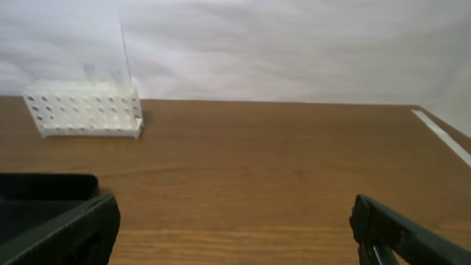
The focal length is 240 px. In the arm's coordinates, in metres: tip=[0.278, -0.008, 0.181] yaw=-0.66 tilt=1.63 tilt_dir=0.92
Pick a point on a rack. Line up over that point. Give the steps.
Rack: pixel (85, 110)
Where the gripper would land: below the image
Offset right in the image ≈ -0.286 m
Offset up in the image ≈ 0.301 m
Image right, in the arm's axes = (cos(yaw), sin(yaw)) = (cos(-0.66), sin(-0.66)) = (0.790, -0.613)
Image up, in the arm's axes = (-sin(yaw), cos(yaw)) = (0.613, 0.790)
Move = offset right × image right + offset up × image up = -0.286 × (0.790, -0.613) + 0.301 × (0.613, 0.790) = (-0.041, 0.413) m
Goal = tip + move = (0.278, -0.008) + (-0.041, 0.413) = (0.237, 0.405) m
Distance to move = √((-0.041)² + 0.413²) = 0.415 m
Already lined up (within 0.02 m)? 0.415 ≥ 0.02, so no
